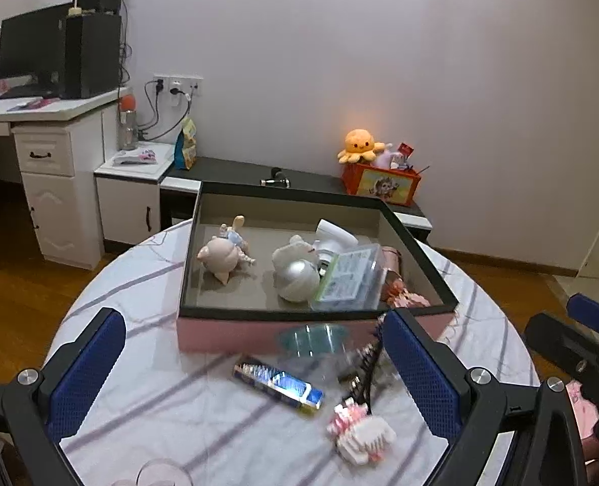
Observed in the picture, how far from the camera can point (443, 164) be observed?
1552 mm

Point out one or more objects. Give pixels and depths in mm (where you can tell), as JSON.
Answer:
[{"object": "blue-and-gold pack", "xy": [277, 386], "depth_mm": 239}, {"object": "clear case", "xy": [352, 277]}, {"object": "silver ball", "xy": [299, 281], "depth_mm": 309}]

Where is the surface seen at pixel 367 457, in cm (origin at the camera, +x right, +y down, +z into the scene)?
(5.9, 16.4, 19.4)

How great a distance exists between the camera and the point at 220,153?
1.445 m

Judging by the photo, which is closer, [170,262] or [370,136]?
[170,262]

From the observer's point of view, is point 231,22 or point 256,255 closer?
point 256,255

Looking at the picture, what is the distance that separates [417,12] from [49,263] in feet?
6.984

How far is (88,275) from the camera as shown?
1151 mm

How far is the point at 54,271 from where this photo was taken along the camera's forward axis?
109.5cm

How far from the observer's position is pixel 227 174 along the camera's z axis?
131.5 centimetres

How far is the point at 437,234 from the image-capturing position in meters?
1.803

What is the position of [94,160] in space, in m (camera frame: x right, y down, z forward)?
(-0.826, -0.332, 1.040)

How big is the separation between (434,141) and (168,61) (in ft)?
4.533

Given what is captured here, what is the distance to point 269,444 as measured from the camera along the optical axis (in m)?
0.202

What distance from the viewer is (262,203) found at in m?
0.443

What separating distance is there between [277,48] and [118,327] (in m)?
1.408

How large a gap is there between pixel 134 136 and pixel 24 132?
56.0cm

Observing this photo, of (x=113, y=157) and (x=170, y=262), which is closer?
(x=170, y=262)
